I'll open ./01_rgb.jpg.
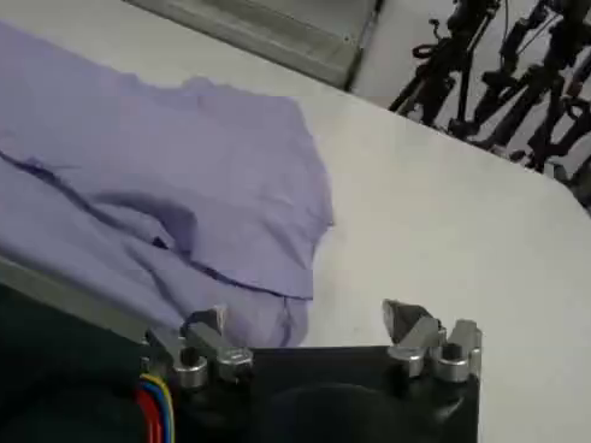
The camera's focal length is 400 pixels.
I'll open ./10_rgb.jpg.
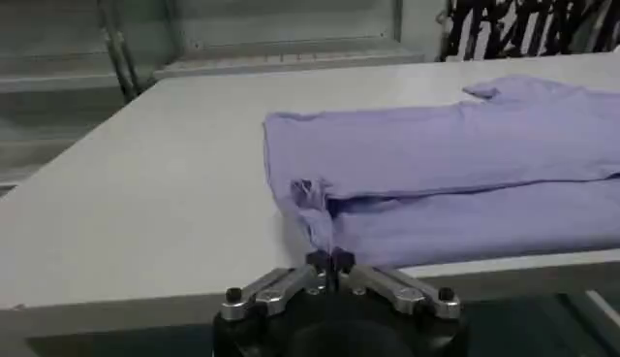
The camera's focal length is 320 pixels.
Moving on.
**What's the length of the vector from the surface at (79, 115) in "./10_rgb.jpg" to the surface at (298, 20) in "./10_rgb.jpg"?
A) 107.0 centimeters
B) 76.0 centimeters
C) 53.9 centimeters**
A)

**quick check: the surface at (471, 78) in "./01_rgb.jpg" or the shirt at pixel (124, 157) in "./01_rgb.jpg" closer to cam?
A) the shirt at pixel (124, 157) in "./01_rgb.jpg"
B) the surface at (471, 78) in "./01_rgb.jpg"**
A)

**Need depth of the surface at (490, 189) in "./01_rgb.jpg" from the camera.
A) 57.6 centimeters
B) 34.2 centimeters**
A)

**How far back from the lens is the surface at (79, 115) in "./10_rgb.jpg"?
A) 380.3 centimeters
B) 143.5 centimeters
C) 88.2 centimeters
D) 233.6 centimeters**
B)

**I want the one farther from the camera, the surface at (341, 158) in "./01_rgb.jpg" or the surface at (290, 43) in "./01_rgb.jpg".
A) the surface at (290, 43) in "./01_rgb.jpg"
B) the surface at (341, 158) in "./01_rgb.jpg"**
A)

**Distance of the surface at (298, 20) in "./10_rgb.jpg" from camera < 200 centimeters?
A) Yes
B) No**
A)

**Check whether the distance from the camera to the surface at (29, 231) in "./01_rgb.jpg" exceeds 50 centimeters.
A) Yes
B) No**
B)

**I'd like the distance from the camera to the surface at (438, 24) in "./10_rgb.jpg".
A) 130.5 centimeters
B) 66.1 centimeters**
A)

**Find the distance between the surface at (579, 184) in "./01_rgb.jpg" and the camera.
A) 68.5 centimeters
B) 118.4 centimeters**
B)

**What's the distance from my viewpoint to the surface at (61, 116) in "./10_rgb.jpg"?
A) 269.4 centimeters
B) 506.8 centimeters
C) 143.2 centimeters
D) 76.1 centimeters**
C)

